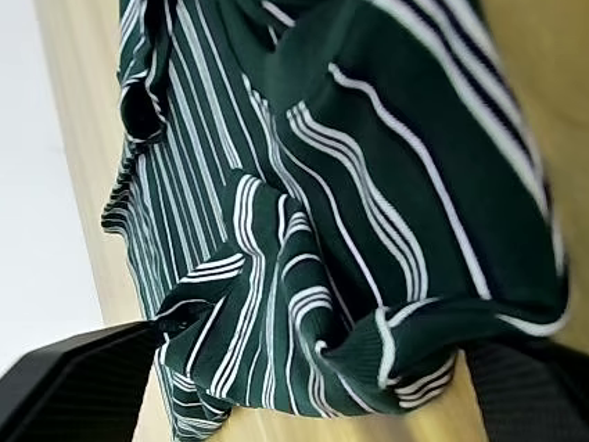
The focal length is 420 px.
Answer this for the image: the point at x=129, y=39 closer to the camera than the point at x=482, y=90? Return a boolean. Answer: False
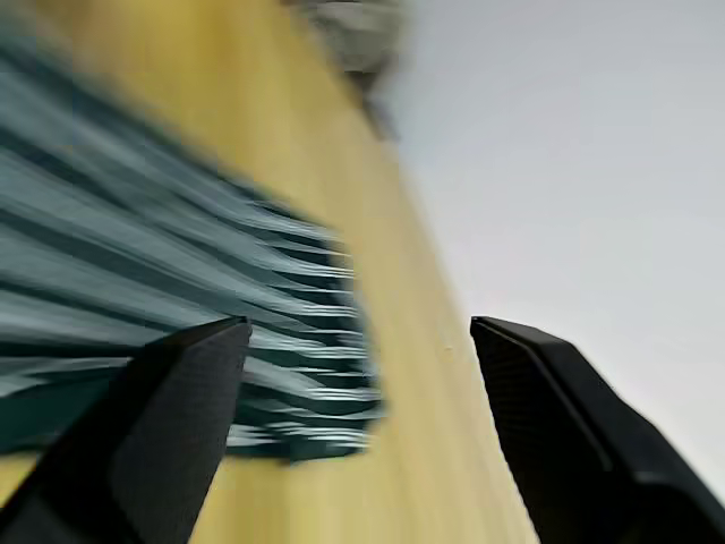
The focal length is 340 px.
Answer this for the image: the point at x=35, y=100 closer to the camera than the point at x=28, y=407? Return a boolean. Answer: False
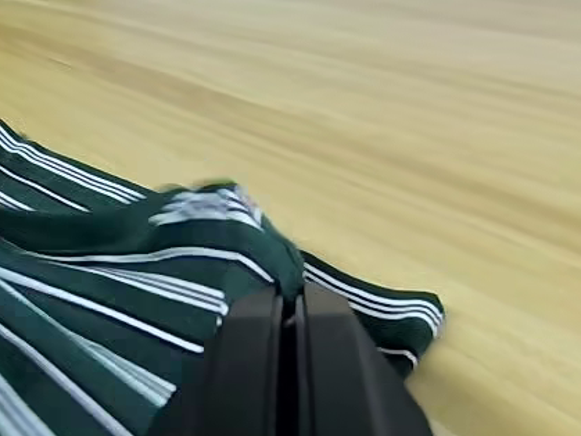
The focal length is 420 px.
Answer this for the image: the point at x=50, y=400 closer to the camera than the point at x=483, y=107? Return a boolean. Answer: True
